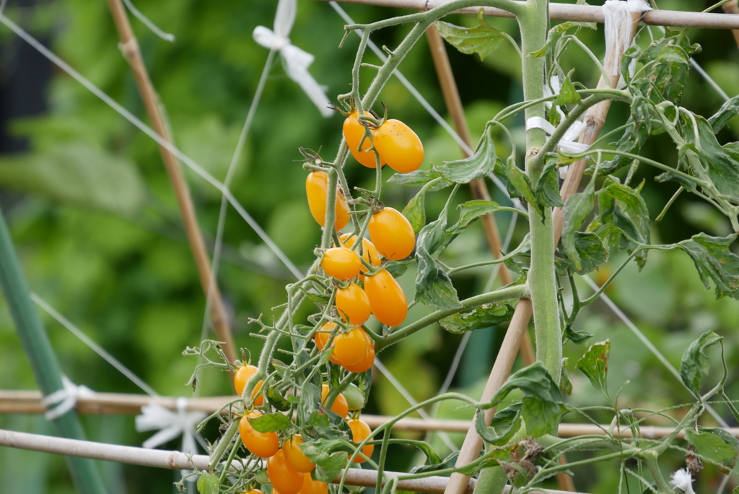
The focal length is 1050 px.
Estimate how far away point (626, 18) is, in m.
0.624
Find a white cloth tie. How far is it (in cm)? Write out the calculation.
Pixel: (169, 425)
Opposite edges: (136, 419), (194, 429)
Size in pixels = sqrt((194 - 136)^2 + (429 - 419)^2) = 59 px
Real size: about 5.1 cm
Distance from the camera = focal length * real size / size in pixels = 1050 * 5.1 / 59 = 90.8 cm
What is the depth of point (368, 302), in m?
0.564
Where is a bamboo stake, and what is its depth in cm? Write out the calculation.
Pixel: (475, 184)
Opposite edges: (431, 24), (529, 365)
Size in pixels = sqrt((529 - 431)^2 + (365 - 24)^2) = 355 px
Real size: about 31.2 cm
Distance from the camera = focal length * real size / size in pixels = 1050 * 31.2 / 355 = 92.3 cm
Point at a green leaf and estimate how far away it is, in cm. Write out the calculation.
Pixel: (431, 270)
Opposite edges: (429, 223), (436, 308)
Size in pixels = sqrt((436 - 429)^2 + (308 - 223)^2) = 85 px
Real size: about 4.5 cm
Distance from the camera = focal length * real size / size in pixels = 1050 * 4.5 / 85 = 55.6 cm
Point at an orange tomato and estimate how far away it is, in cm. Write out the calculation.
Pixel: (322, 198)
Opposite edges: (308, 174), (343, 227)
Size in pixels = sqrt((343 - 308)^2 + (227 - 174)^2) = 64 px
Real size: about 3.5 cm
Distance from the camera = focal length * real size / size in pixels = 1050 * 3.5 / 64 = 57.4 cm
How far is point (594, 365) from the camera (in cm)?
60.9
